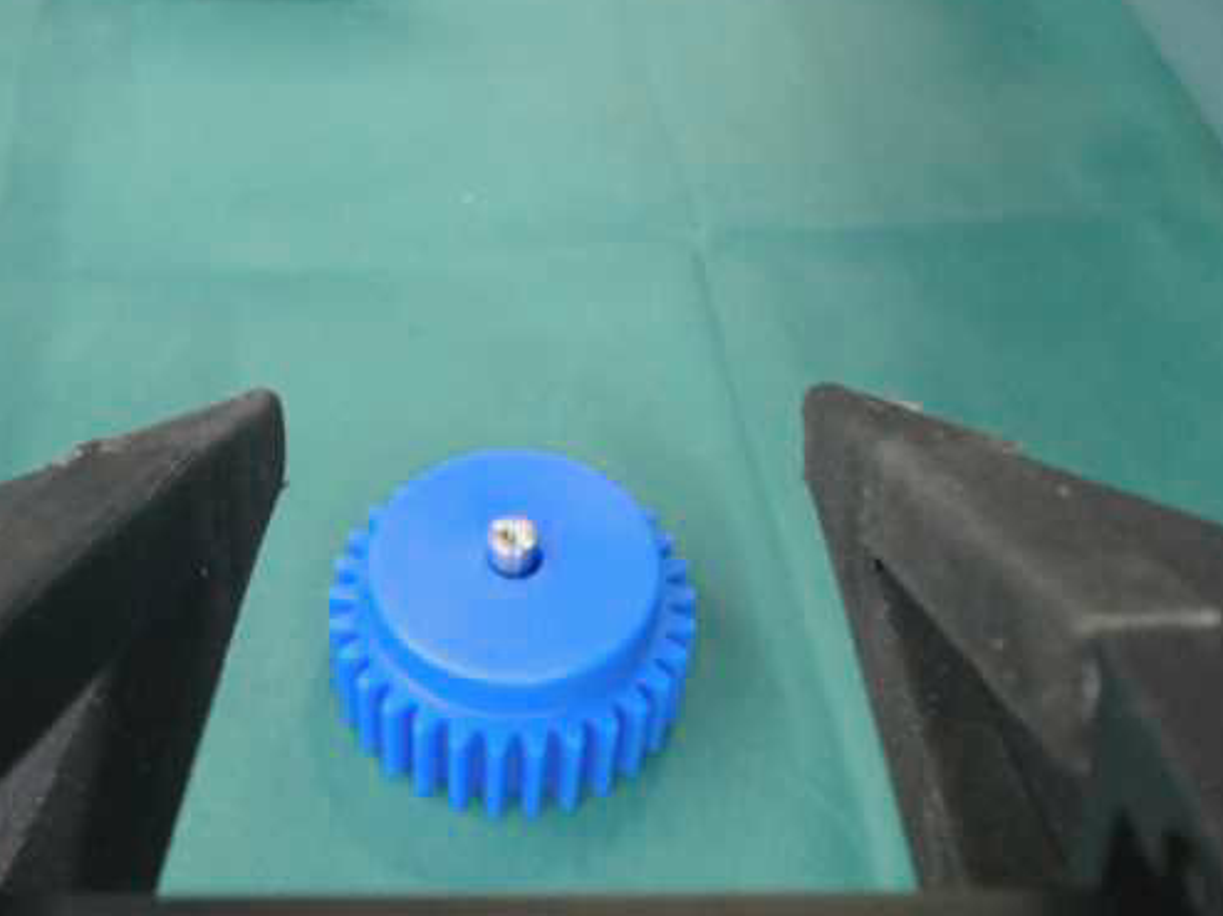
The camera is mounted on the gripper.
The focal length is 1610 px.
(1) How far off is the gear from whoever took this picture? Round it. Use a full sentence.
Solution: In camera coordinates, the gear has a depth of 37 cm.
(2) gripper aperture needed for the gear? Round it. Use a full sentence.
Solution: The estimated width of the gear is 9 cm.
